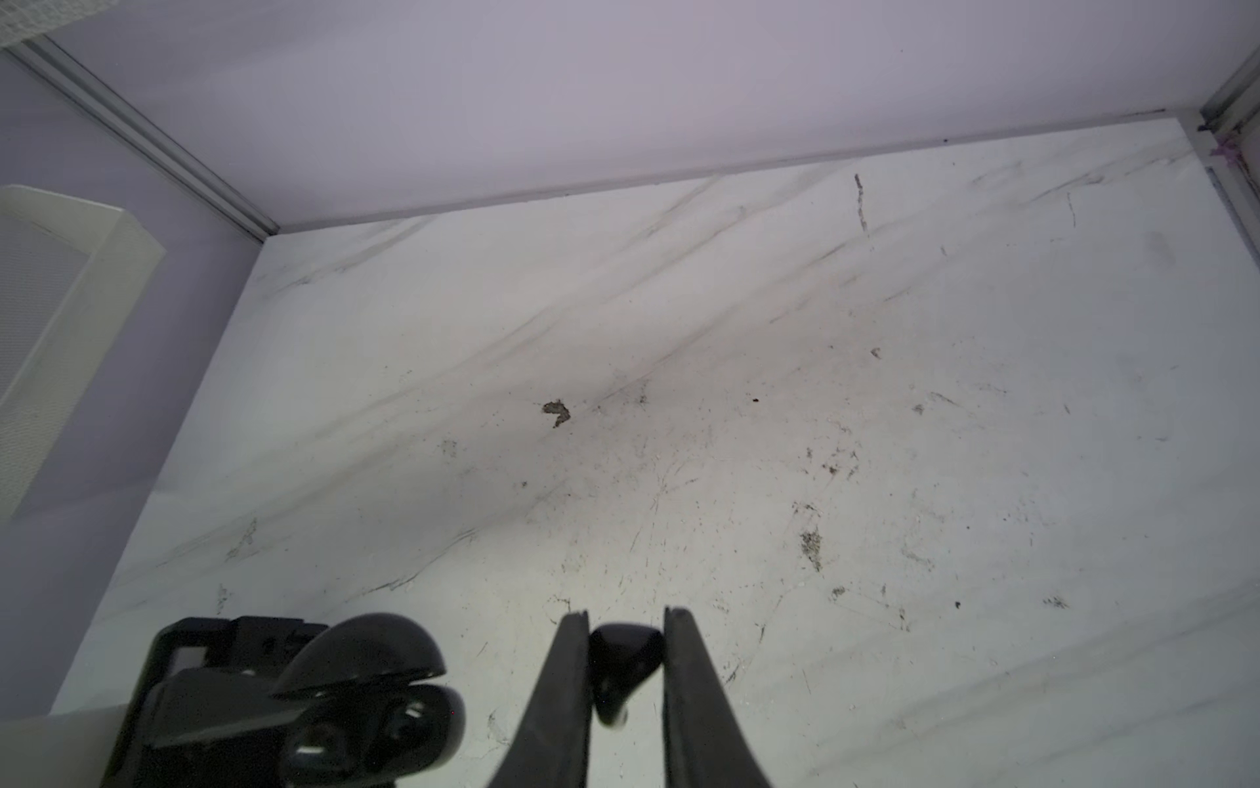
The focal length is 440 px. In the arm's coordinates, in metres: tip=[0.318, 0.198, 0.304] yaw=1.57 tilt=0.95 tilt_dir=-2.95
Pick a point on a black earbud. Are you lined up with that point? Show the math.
Black earbud: at (617, 672)
Going straight down, the gripper lands at: (617, 634)
Offset right in the image ≈ 0.002 m
Offset up in the image ≈ -0.006 m
Image right, in the arm's axes = (cos(yaw), sin(yaw)) = (cos(1.57), sin(1.57)) = (0.001, 1.000)
Image up, in the arm's axes = (-sin(yaw), cos(yaw)) = (-1.000, 0.001)
Move = offset right × image right + offset up × image up = 0.002 × (0.001, 1.000) + (-0.006) × (-1.000, 0.001) = (0.006, 0.002) m
Goal = tip + move = (0.318, 0.198) + (0.006, 0.002) = (0.324, 0.200) m
Distance to move = √(0.006² + 0.002²) = 0.006 m
Lined up (within 0.02 m)? 0.006 < 0.02, so yes
